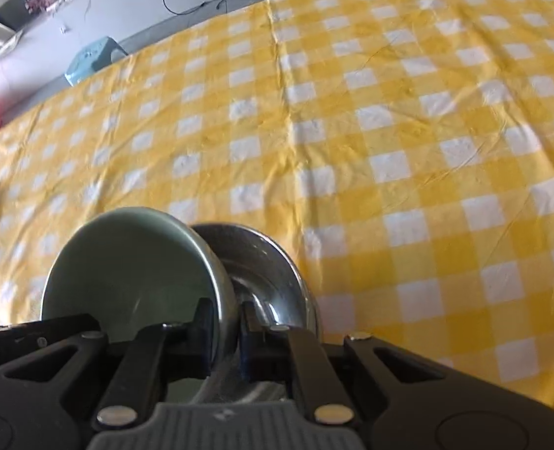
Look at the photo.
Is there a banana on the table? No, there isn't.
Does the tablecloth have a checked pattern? Yes, the tablecloth has a checked pattern.
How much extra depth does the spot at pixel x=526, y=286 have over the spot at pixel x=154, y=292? 5.9 centimeters
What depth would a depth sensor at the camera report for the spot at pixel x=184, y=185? 33.5 centimeters
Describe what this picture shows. A black gripper is at a green bowl beside a shiny metal bowl on a yellow and white checked tablecloth, with a small light-blue object in the background.
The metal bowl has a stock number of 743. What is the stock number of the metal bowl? 743
